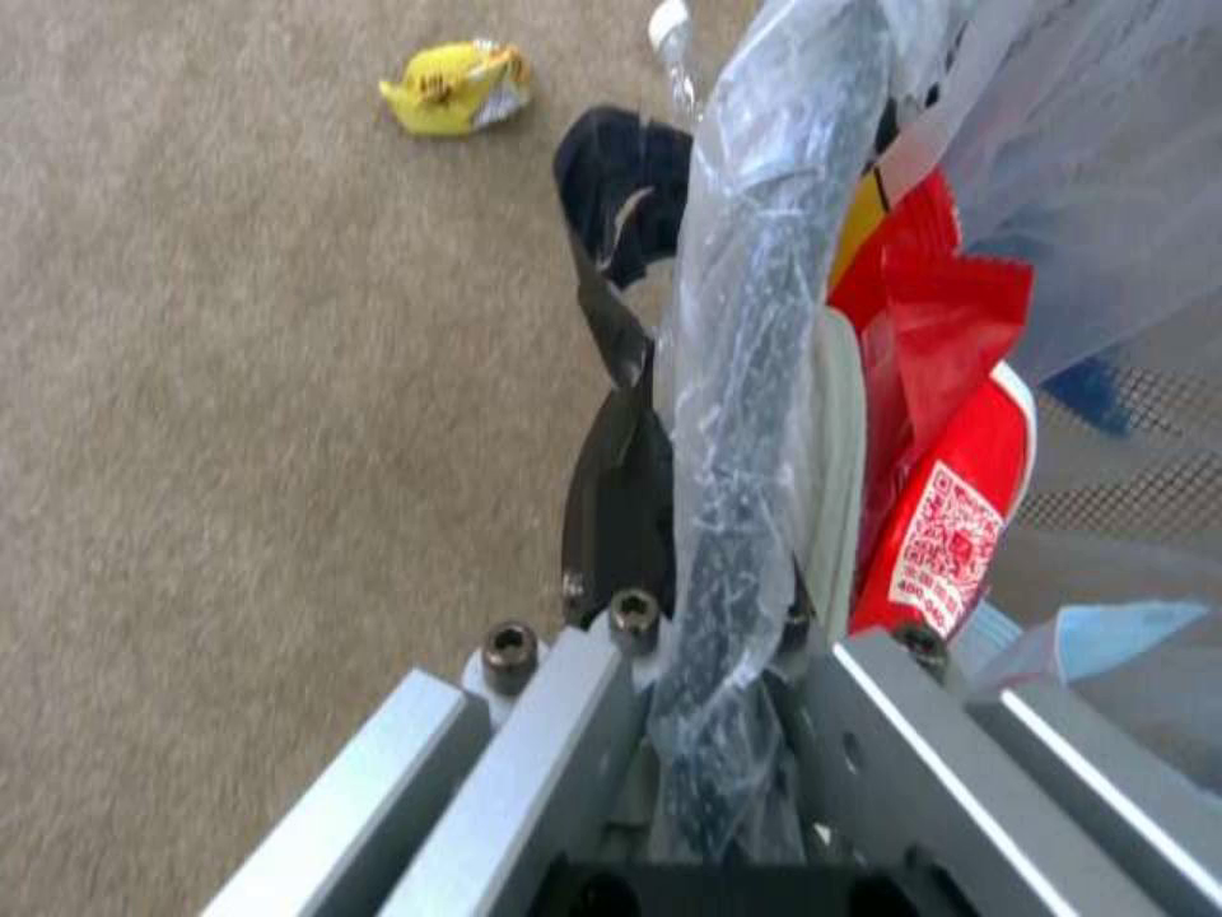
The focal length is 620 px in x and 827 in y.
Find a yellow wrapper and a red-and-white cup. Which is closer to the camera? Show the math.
Yellow wrapper: pixel (453, 89), depth ≈ 40.6 cm
Red-and-white cup: pixel (955, 522), depth ≈ 16.1 cm
Comparison: 16.1 < 40.6
Answer: red-and-white cup
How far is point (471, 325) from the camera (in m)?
0.388
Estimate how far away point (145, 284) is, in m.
0.362
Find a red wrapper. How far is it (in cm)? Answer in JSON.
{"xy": [942, 333], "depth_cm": 15.3}
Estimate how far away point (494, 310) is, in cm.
39.4
